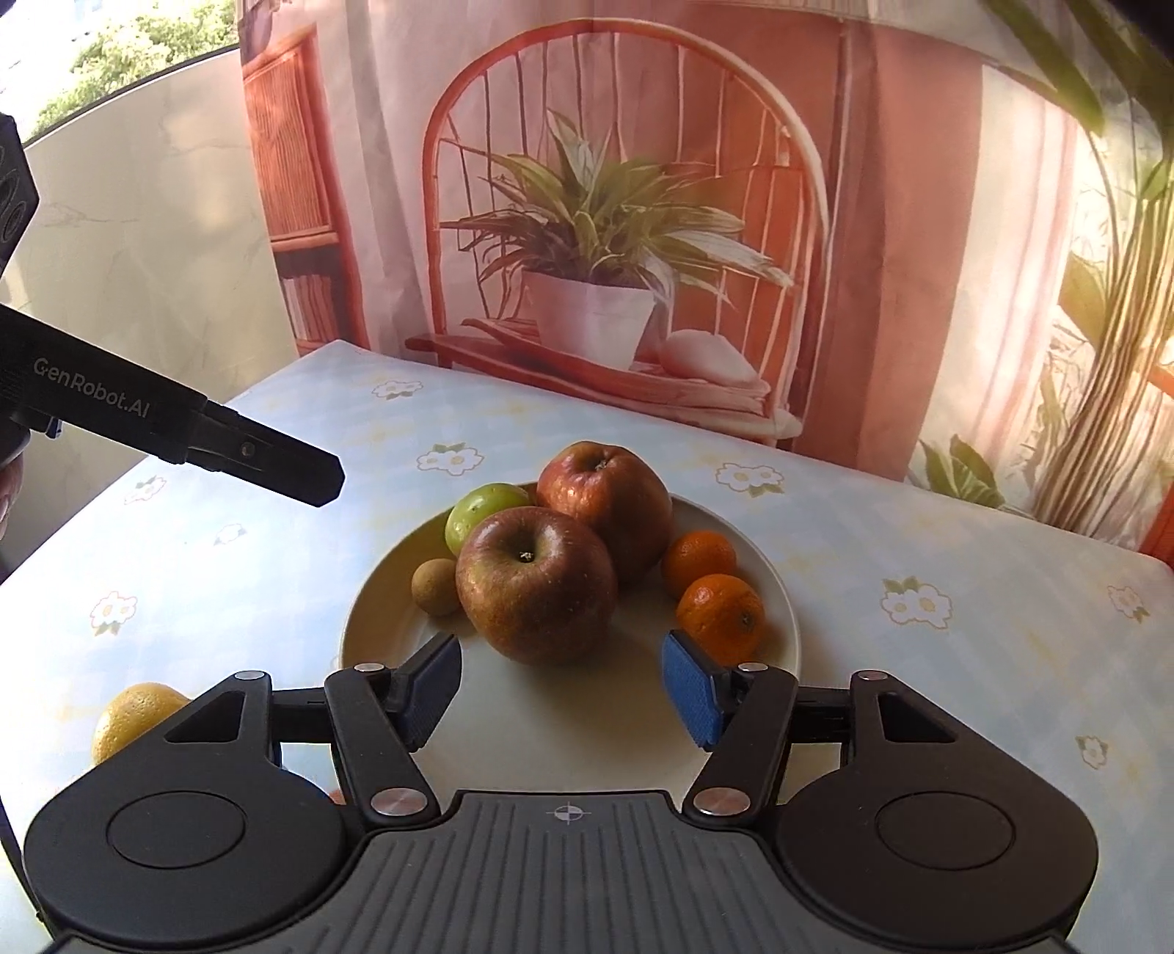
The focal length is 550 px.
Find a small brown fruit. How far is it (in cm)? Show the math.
Position in the image: (436, 584)
Edge pixels: (430, 560), (438, 618)
Apparent size = √((438 - 430)² + (618 - 560)²) = 59 px
Actual size ≈ 2.8 cm
Depth = focal length · actual size / apparent size = 550 · 2.8 / 59 = 26.1 cm
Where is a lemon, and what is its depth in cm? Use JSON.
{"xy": [135, 716], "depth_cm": 15.7}
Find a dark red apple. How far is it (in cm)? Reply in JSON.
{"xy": [536, 584], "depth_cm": 20.1}
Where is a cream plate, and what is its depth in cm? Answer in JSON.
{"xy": [588, 723], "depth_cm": 21.4}
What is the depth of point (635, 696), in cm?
22.3
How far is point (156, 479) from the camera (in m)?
0.387
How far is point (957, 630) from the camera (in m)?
0.234
